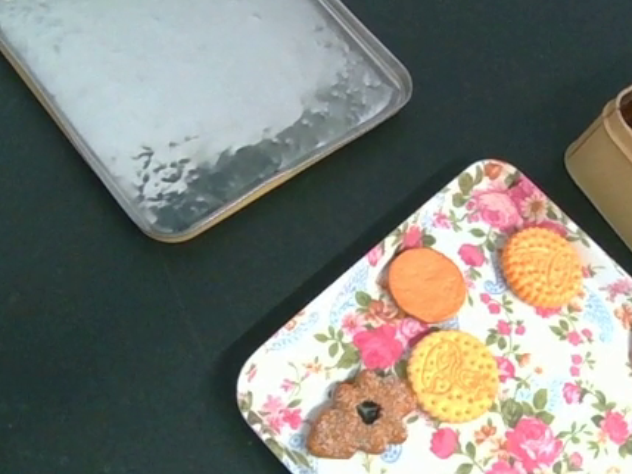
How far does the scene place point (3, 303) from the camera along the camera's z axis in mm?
303

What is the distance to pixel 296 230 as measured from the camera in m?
0.344

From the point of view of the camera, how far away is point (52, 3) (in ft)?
1.246

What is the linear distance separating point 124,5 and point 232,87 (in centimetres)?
8.0

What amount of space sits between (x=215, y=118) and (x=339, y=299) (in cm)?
12.4

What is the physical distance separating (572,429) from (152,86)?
0.291 metres

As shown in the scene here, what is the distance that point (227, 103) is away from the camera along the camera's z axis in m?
0.370

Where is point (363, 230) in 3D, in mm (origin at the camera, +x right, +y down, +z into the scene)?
(27, -3, 352)

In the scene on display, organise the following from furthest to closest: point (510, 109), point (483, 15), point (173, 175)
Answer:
1. point (483, 15)
2. point (510, 109)
3. point (173, 175)

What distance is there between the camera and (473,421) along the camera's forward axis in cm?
30.9

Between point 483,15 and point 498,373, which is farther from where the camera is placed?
point 483,15

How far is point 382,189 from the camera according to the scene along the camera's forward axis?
366 mm

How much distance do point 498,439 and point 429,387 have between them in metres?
0.045

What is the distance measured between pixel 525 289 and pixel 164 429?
0.197 m

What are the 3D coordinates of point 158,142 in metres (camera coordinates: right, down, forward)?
(-0.082, -0.049, 0.351)

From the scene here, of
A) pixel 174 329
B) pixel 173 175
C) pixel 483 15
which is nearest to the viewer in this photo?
pixel 174 329

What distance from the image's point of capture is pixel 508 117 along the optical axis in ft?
1.336

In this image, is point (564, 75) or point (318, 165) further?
point (564, 75)

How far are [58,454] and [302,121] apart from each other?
0.692 ft

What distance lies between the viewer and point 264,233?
1.117ft

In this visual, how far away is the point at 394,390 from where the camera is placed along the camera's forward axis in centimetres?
30.3

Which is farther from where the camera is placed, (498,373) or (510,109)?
(510,109)

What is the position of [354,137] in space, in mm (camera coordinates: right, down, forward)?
(23, -56, 370)
